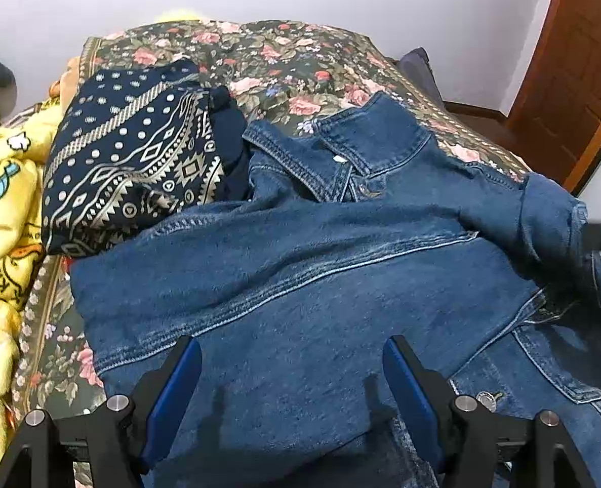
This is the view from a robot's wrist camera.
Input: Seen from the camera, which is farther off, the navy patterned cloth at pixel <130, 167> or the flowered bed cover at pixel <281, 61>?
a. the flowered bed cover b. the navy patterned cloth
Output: a.
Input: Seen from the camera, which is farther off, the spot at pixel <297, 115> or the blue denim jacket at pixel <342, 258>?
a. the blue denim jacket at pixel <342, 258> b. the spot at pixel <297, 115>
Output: b.
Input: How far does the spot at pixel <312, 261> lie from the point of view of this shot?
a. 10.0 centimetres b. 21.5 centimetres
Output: b.
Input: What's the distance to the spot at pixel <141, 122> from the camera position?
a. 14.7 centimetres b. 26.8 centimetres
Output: b.
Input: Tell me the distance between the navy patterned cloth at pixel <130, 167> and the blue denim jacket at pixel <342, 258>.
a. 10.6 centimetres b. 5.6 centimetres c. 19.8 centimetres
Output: c.
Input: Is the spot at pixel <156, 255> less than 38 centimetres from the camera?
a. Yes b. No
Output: a.
